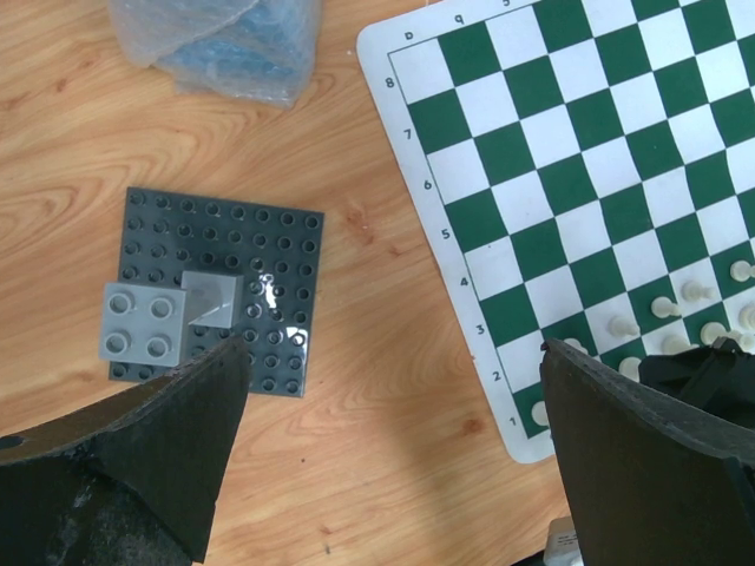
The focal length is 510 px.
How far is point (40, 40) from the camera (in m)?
0.322
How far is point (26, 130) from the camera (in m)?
0.324
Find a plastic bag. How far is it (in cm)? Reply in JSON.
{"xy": [232, 46], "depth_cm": 28.5}
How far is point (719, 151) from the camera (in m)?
0.389
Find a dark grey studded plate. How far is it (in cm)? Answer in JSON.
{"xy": [204, 235], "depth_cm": 33.2}
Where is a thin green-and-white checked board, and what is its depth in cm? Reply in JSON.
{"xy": [608, 124], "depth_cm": 37.6}
